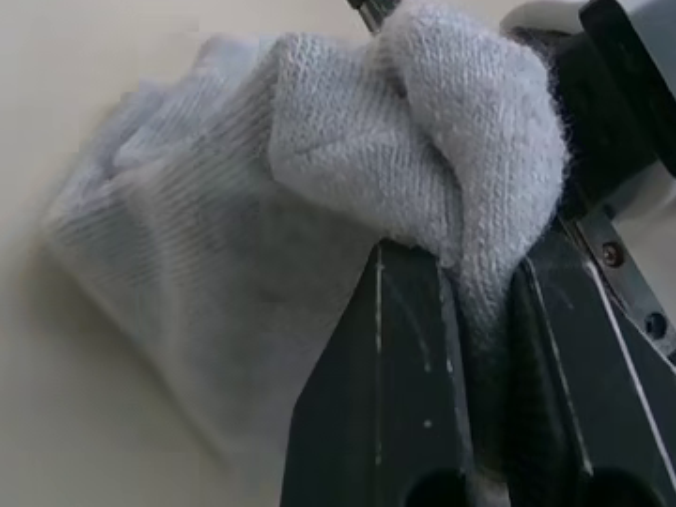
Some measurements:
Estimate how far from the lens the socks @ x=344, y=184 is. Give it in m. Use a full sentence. The camera sees the socks @ x=344, y=184 at a depth of 0.083m.
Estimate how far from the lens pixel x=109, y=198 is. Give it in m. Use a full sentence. The camera sees pixel x=109, y=198 at a depth of 0.126m.
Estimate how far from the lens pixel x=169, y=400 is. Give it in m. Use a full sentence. The camera sees pixel x=169, y=400 at a depth of 0.149m.
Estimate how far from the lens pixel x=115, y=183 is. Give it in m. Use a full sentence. The camera sees pixel x=115, y=183 at a depth of 0.127m.
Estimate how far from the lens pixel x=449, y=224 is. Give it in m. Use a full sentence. The camera sees pixel x=449, y=224 at a depth of 0.077m.
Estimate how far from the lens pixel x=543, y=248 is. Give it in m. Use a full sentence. The camera sees pixel x=543, y=248 at a depth of 0.076m.
